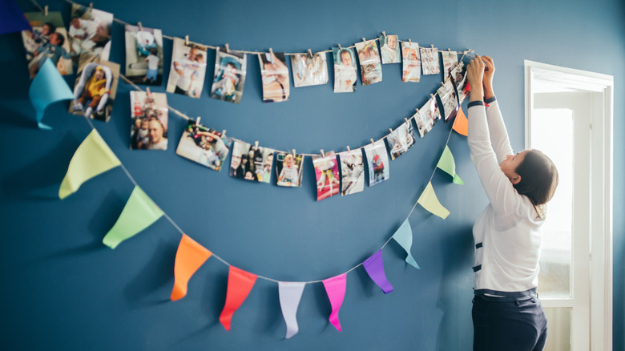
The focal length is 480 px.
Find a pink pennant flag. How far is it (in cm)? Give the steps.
Location: (336, 296)
Endpoints: (336, 276), (336, 329)
Apparent size = 329 - 276 = 53 px
Actual size ≈ 17.5 cm
Distance = focal length * actual size / apparent size = 480 * 17.5 / 53 = 158.5 cm
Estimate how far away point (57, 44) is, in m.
1.245
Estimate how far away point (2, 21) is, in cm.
117.1
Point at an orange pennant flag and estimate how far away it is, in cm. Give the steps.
Location: (187, 264)
Endpoints: (174, 300), (195, 240)
Apparent size = sqrt((195 - 174)^2 + (300 - 240)^2) = 64 px
Actual size ≈ 17.8 cm
Distance = focal length * actual size / apparent size = 480 * 17.8 / 64 = 133.5 cm
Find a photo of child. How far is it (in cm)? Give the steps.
Location: (143, 54)
Endpoints: (141, 27), (147, 83)
Apparent size = sqrt((147 - 141)^2 + (83 - 27)^2) = 56 px
Actual size ≈ 15.6 cm
Distance = focal length * actual size / apparent size = 480 * 15.6 / 56 = 133.7 cm
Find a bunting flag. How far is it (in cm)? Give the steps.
Location: (87, 163)
Endpoints: (58, 196), (106, 143)
Apparent size = sqrt((106 - 58)^2 + (196 - 143)^2) = 72 px
Actual size ≈ 18.5 cm
Distance = focal length * actual size / apparent size = 480 * 18.5 / 72 = 123.3 cm
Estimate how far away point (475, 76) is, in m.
1.847
